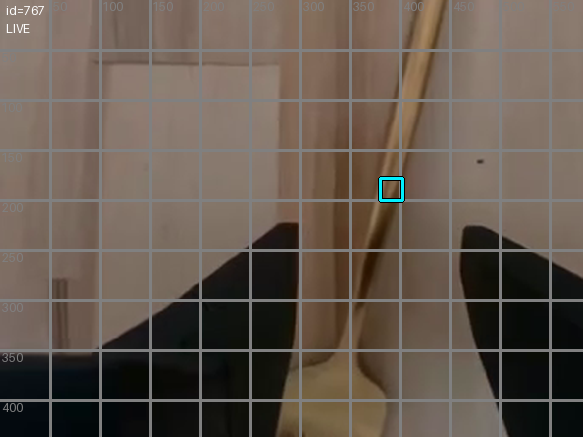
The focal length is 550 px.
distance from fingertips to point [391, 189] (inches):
1
